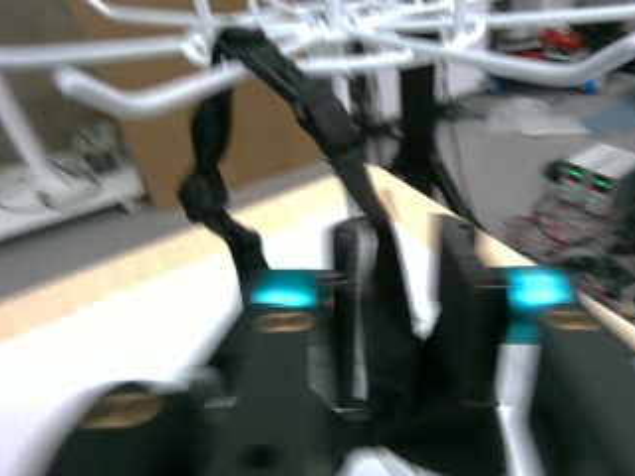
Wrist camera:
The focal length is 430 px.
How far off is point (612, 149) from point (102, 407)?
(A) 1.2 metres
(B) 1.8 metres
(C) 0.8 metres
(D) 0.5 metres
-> (B)
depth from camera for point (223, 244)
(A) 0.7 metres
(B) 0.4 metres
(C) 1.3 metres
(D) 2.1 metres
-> (B)
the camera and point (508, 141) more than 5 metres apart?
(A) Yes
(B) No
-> (B)
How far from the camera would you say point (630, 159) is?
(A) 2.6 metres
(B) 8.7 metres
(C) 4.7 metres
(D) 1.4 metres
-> (D)
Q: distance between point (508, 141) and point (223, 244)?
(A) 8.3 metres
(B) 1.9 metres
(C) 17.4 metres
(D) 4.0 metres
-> (B)
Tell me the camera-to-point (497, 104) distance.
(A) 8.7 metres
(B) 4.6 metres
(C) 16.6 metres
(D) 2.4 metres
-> (D)
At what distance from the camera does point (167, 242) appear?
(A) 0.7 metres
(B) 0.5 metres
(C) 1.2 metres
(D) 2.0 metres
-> (B)
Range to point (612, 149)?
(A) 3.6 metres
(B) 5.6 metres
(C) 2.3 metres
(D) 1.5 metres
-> (D)
